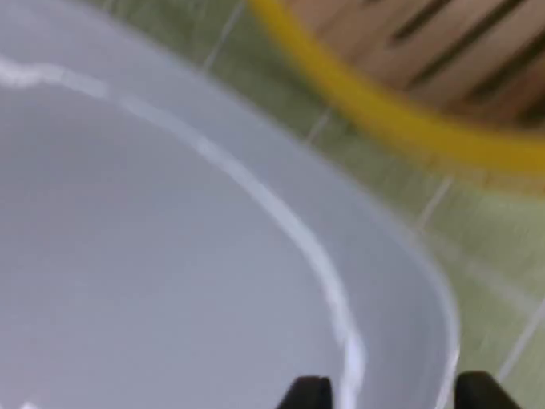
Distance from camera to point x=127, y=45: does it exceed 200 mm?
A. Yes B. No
A
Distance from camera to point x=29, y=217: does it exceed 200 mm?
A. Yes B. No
A
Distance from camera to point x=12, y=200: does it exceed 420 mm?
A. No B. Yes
A
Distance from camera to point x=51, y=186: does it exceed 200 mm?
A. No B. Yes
B
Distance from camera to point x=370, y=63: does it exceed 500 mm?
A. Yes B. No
B
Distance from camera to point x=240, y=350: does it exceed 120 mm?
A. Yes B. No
A
